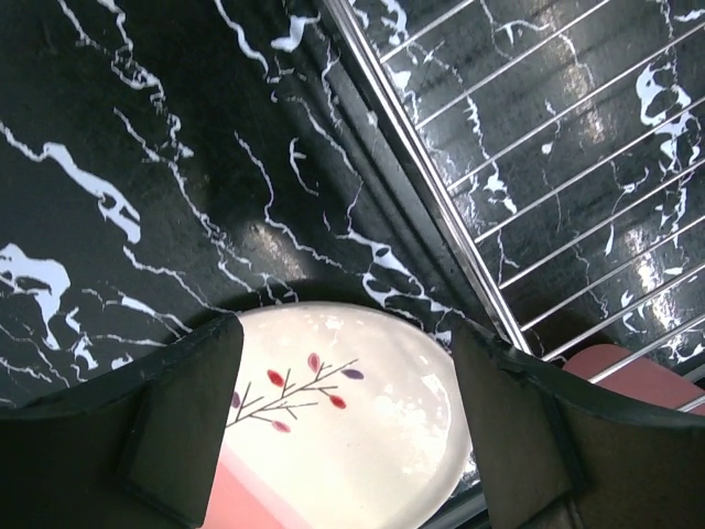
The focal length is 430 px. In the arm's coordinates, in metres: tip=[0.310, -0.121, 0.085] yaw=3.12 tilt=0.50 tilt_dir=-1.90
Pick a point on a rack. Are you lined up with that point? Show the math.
Rack: pixel (438, 195)
Going straight down, the gripper lands at: (325, 251)
Offset right in the image ≈ 0.056 m
Offset up in the image ≈ 0.027 m
Image right, in the arm's axes = (cos(yaw), sin(yaw)) = (cos(3.12), sin(3.12)) = (-1.000, 0.022)
Image up, in the arm's axes = (-sin(yaw), cos(yaw)) = (-0.022, -1.000)
Move = offset right · image right + offset up · image up = 0.056 · (-1.000, 0.022) + 0.027 · (-0.022, -1.000) = (-0.057, -0.026) m
New position = tip + move = (0.310, -0.121) + (-0.057, -0.026) = (0.253, -0.147) m
Distance to move = √((-0.057)² + (-0.026)²) = 0.063 m
Lined up (within 0.02 m)? 0.063 ≥ 0.02, so no
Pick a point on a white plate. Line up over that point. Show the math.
White plate: pixel (348, 427)
Going straight down, the gripper lands at: (325, 251)
Offset right in the image ≈ 0.012 m
Offset up in the image ≈ -0.112 m
Image right, in the arm's axes = (cos(yaw), sin(yaw)) = (cos(3.12), sin(3.12)) = (-1.000, 0.022)
Image up, in the arm's axes = (-sin(yaw), cos(yaw)) = (-0.022, -1.000)
Move = offset right · image right + offset up · image up = 0.012 · (-1.000, 0.022) + (-0.112) · (-0.022, -1.000) = (-0.010, 0.112) m
New position = tip + move = (0.310, -0.121) + (-0.010, 0.112) = (0.300, -0.009) m
Distance to move = √((-0.010)² + 0.112²) = 0.112 m
Lined up to begin with (within 0.02 m)? 0.112 ≥ 0.02, so no
